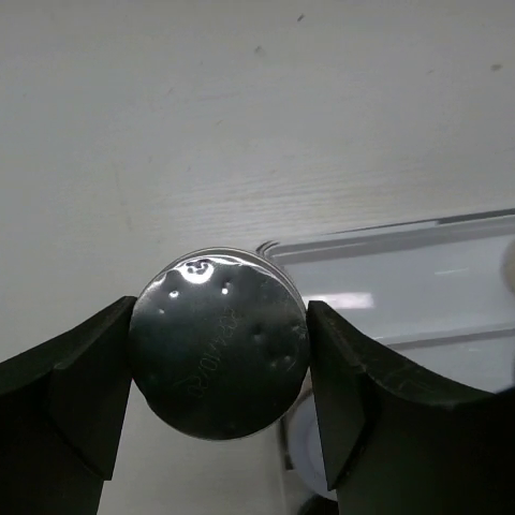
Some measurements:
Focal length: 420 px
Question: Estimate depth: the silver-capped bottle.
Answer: Roughly 4.8 inches.

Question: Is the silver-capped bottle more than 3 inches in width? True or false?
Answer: False

